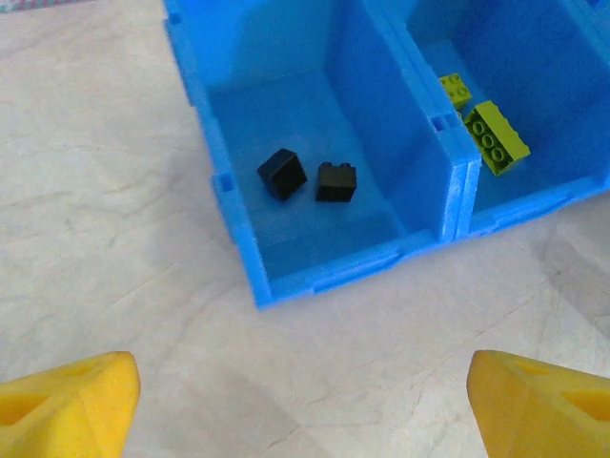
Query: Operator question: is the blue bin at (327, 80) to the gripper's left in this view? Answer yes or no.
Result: No.
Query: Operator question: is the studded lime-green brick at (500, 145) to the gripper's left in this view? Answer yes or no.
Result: No.
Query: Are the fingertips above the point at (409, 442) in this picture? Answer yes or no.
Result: Yes.
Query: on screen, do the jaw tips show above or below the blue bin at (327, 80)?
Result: Below.
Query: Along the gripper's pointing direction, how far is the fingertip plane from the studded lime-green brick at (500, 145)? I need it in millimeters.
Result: 275 mm.
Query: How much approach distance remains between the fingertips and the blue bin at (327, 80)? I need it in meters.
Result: 0.345 m.
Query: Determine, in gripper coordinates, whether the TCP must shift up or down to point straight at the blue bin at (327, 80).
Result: Up.
